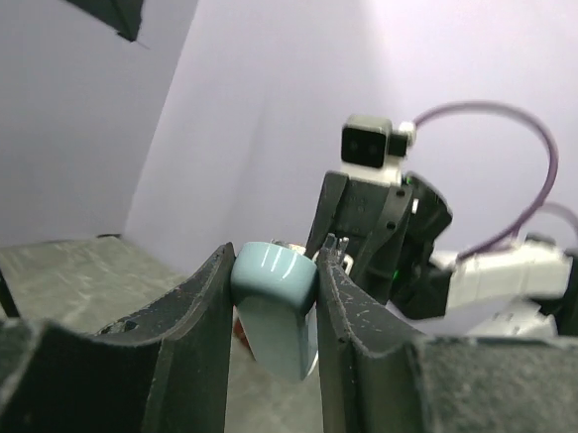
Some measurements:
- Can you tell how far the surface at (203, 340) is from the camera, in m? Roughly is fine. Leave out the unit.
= 0.09
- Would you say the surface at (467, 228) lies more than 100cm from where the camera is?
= nope
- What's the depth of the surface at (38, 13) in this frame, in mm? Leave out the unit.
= 637
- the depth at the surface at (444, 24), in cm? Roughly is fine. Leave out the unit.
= 74
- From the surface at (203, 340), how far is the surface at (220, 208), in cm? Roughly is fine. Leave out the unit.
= 86
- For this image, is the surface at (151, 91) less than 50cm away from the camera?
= nope
